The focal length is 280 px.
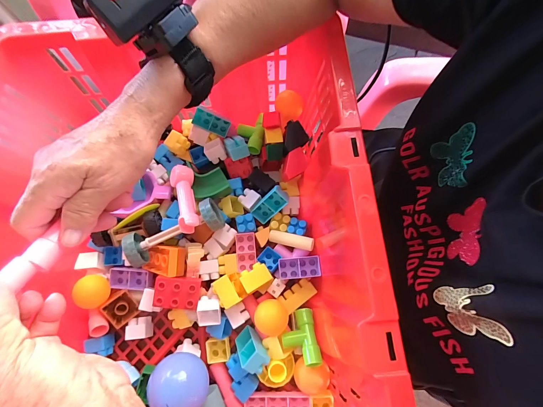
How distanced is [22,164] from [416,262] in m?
0.41

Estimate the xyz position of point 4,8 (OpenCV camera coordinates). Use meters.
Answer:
(-0.328, -0.240, 0.347)

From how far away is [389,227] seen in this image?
14.20 inches

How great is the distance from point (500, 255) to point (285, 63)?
278 mm

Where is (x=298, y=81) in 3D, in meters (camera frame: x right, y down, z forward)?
(0.031, -0.145, 0.335)

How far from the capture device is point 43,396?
0.14 m

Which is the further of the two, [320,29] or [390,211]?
[390,211]

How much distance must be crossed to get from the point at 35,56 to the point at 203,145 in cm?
18.9

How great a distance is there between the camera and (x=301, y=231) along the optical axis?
0.35 metres

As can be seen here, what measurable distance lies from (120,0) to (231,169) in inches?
8.55

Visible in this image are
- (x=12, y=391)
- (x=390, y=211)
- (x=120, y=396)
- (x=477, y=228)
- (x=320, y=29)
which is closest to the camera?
(x=12, y=391)

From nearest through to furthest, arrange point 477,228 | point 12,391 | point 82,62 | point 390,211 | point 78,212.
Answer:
point 12,391, point 78,212, point 477,228, point 82,62, point 390,211

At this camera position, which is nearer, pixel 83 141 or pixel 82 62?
pixel 83 141

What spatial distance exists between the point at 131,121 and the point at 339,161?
160 millimetres

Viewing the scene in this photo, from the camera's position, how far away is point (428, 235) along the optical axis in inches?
11.06

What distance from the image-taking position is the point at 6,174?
265 millimetres

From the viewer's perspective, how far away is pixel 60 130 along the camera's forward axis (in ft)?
1.10

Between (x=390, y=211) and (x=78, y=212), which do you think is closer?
(x=78, y=212)

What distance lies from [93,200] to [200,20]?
15.2cm

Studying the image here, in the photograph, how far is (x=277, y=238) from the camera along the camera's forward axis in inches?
13.90

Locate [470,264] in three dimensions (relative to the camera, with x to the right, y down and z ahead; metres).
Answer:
(0.150, 0.046, 0.213)

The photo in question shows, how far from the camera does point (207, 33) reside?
21.3cm

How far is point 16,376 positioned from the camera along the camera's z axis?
145 millimetres
